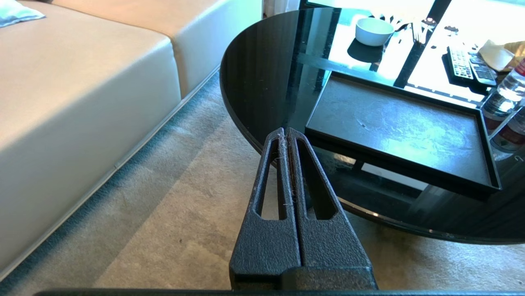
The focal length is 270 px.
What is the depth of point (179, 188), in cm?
95.2
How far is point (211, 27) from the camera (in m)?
1.081
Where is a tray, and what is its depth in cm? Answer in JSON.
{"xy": [409, 132], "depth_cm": 54.8}
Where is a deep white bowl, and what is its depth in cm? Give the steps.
Position in the image: (374, 30)
Opposite edges: (355, 28), (390, 35)
Size in pixels = sqrt((390 - 355)^2 + (35 - 28)^2) = 36 px
Actual size: about 10.5 cm
Distance = focal length * actual size / size in pixels = 270 * 10.5 / 36 = 78.8 cm
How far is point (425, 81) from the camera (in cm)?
71.1
